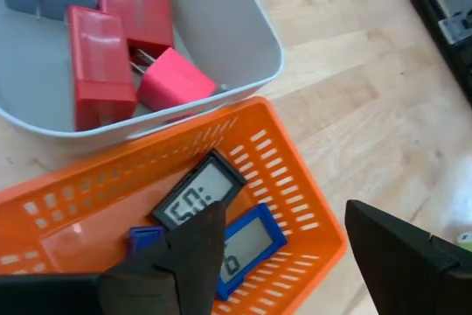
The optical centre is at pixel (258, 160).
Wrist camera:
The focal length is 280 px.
### What is the position of the small digital clock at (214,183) expressed in the camera frame? Axes: x right, y down, z forward. Answer in m.
(-0.030, 0.016, 0.198)

